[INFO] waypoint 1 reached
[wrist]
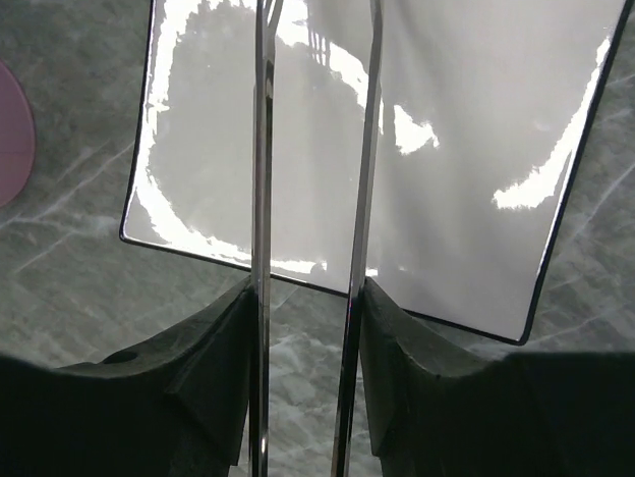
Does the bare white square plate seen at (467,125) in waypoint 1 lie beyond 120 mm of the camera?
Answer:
yes
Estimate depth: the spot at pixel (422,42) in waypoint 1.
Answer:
182 mm
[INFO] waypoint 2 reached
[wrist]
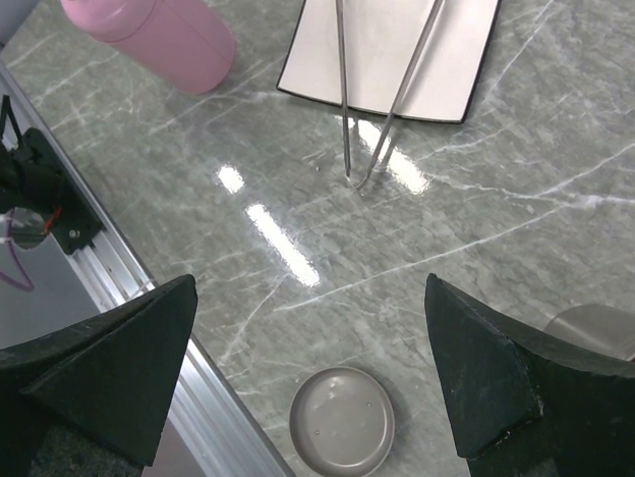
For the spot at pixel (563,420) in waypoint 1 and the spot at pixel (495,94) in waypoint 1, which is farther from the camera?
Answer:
the spot at pixel (495,94) in waypoint 1
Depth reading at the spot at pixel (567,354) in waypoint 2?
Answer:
77 mm
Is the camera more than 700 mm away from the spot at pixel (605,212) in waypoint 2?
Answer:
no
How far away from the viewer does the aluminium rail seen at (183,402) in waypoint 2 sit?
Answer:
505 mm
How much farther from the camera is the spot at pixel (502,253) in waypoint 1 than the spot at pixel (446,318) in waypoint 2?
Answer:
63 mm
